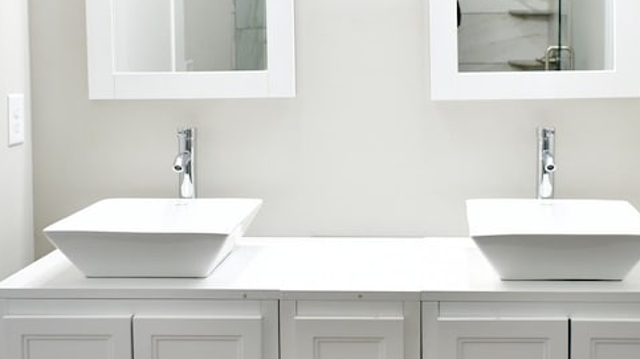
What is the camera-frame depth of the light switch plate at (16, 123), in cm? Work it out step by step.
Edge pixels: (15, 92), (16, 147)
Real span across the line of sight ≈ 14.2 cm
Span in pixels = √((16 - 15)² + (147 - 92)²) = 55 px
Focal length ≈ 880 px
Depth = focal length × real span / span in pixels = 880 × 14.2 / 55 = 227.2 cm
